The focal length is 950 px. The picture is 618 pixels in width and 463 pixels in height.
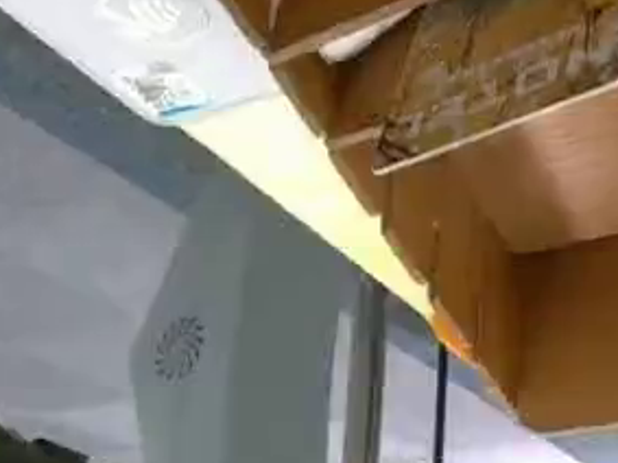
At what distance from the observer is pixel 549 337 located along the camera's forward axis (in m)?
0.288

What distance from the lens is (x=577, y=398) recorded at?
0.273 metres

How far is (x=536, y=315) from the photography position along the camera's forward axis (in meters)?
0.294

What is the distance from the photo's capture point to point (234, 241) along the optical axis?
1.362m

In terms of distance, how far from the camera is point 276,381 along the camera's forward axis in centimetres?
131.1

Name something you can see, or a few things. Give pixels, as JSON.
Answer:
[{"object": "card", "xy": [509, 36]}]
